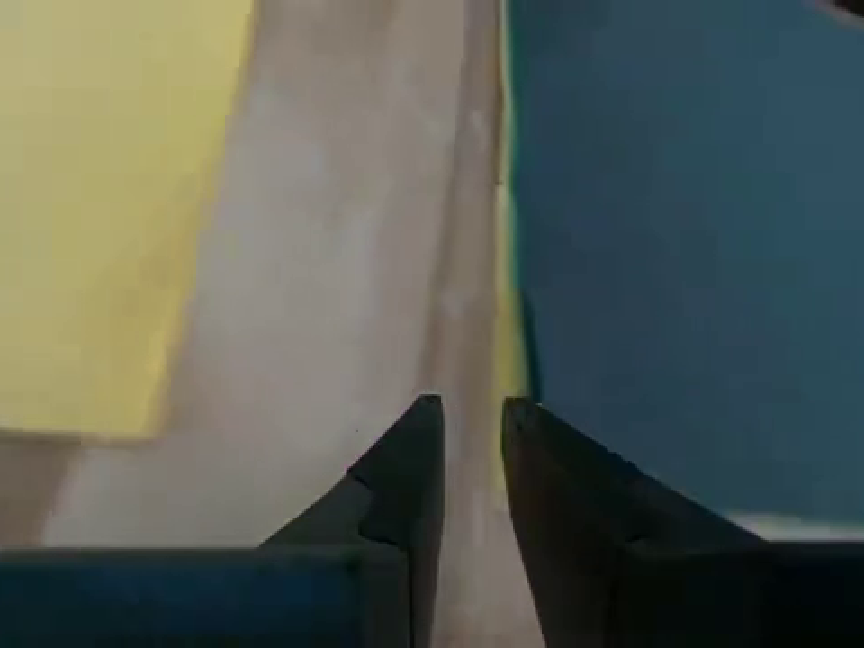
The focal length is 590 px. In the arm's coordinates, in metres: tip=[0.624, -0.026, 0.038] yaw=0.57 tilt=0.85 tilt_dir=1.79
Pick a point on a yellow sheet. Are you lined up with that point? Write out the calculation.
Yellow sheet: pixel (40, 108)
Going straight down, the gripper lands at: (434, 452)
Gap right in the image: about -0.090 m
Gap up in the image: about 0.063 m
Image right, in the arm's axes = (cos(yaw), sin(yaw)) = (cos(0.57), sin(0.57)) = (0.842, 0.540)
Image up, in the arm's axes = (-sin(yaw), cos(yaw)) = (-0.540, 0.842)
Move = gap right * image right + gap up * image up = -0.090 * (0.842, 0.540) + 0.063 * (-0.540, 0.842) = (-0.110, 0.004) m
Goal = tip + move = (0.624, -0.026) + (-0.110, 0.004) = (0.514, -0.022) m
Distance to move = sqrt((-0.110)^2 + 0.004^2) = 0.110 m
Lined up (within 0.02 m)? 0.110 >= 0.02, so no
